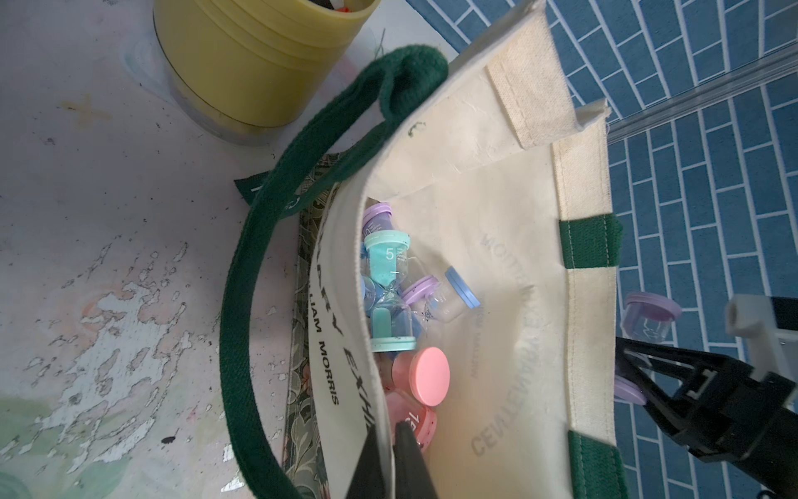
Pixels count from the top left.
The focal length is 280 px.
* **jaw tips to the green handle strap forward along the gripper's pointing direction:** 45 millimetres
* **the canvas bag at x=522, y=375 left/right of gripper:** Right
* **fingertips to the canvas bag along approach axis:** 110 millimetres
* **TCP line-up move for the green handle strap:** Right by 3 millimetres / up by 96 millimetres
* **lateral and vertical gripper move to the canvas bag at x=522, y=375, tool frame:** Right by 111 millimetres / down by 105 millimetres
